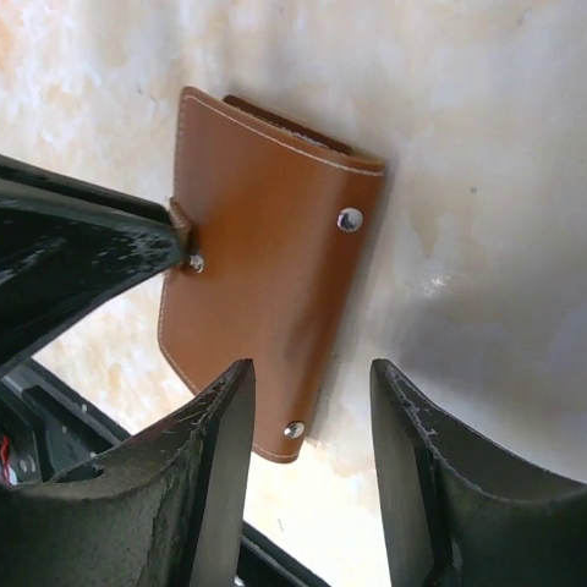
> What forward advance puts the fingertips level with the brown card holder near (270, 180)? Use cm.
4.1
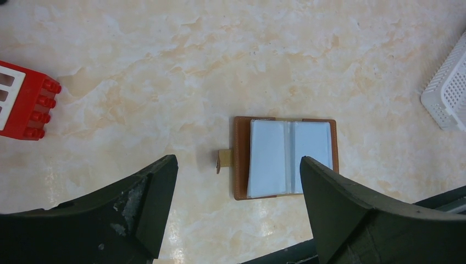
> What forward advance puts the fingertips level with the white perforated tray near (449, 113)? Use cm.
18.2
